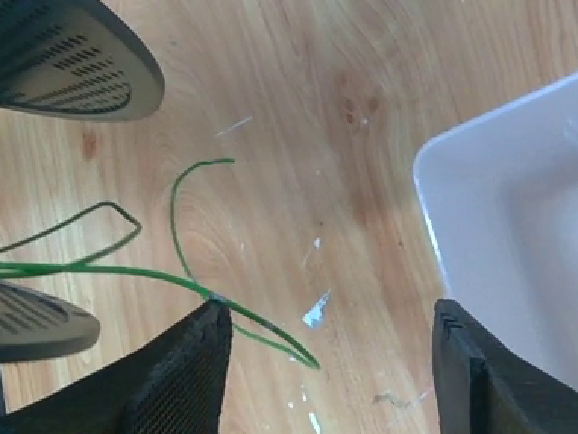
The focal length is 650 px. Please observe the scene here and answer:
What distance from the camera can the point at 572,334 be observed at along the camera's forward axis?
19.5 centimetres

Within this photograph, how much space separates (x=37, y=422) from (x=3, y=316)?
55 mm

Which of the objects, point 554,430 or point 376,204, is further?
point 376,204

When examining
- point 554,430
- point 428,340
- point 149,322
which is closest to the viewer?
point 554,430

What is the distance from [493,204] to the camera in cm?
21.5

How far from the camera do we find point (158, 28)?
0.337 metres

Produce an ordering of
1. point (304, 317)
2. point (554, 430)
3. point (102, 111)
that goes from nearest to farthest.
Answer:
point (554, 430) < point (102, 111) < point (304, 317)

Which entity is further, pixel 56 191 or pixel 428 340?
pixel 56 191

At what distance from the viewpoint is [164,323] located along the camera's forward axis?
0.313 meters

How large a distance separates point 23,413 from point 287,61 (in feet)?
0.708

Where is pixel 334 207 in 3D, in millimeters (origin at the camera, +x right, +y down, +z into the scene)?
(19, -4, 258)

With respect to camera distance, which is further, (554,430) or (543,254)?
(543,254)

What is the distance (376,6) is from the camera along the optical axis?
0.255 meters

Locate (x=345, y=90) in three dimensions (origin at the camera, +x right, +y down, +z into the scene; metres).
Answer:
(0.023, -0.050, 0.260)

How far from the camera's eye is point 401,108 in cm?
24.3

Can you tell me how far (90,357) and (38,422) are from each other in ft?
0.906

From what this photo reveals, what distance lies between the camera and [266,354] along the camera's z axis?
27.2cm

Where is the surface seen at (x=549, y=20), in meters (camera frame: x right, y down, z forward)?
(0.087, -0.066, 0.210)

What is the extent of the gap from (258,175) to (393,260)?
7.7 centimetres

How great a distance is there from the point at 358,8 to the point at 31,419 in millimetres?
215

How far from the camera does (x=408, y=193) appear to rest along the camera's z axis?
0.238 meters

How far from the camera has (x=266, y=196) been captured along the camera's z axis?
0.281m

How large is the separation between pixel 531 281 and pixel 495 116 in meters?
0.070
